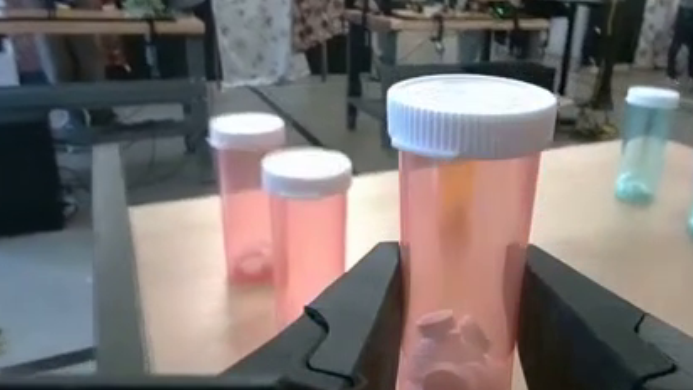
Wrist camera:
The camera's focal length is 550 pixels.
Camera-to-point at x=406, y=14 range, in metres? Just the number.

3.05

How far into the scene is the point at x=473, y=180, counting from the camera, in metres? Just the number.

0.08

From where the camera sits, does the point at x=125, y=283 lie nearer than the pink bottle located at x=453, y=256?

No

